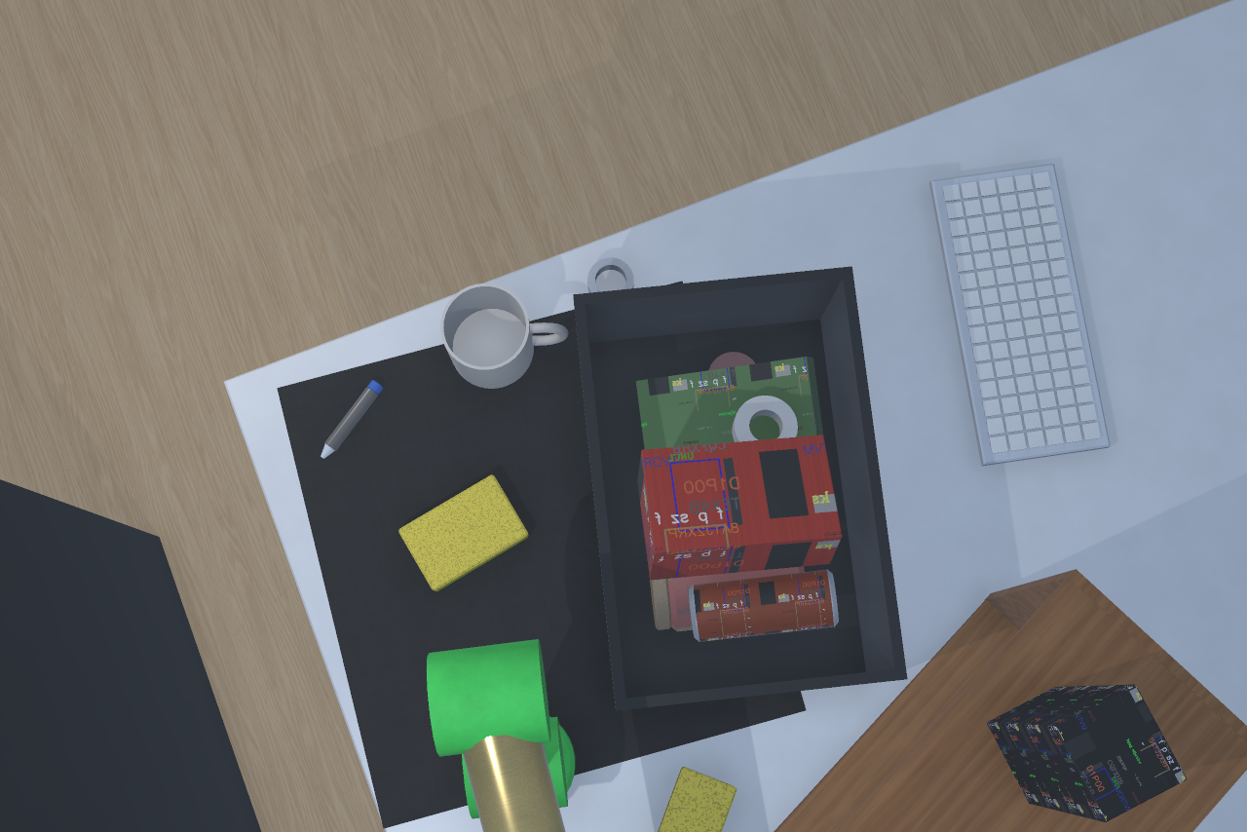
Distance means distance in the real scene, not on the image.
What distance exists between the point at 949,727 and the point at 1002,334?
0.499 metres

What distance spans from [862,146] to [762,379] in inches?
11.96

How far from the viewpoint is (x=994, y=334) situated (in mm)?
1656

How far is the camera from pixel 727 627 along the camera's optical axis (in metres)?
1.493

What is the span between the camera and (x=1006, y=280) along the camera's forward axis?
1666mm

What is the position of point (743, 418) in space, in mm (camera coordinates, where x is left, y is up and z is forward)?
(-114, -2, 1544)

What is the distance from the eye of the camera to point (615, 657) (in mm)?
1445

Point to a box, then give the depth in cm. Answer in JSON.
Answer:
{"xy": [720, 399], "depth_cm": 158.6}

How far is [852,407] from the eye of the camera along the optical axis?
152.6 cm

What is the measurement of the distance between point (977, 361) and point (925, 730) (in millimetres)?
373

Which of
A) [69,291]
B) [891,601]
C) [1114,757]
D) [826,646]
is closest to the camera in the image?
[1114,757]

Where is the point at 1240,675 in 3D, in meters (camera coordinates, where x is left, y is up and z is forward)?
(-0.612, -0.258, 1.615)

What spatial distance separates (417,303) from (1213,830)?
132.6 centimetres

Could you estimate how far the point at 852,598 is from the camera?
1.622m

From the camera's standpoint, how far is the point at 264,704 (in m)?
2.300

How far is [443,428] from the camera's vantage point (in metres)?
1.652

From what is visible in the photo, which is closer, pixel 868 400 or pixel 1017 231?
pixel 868 400
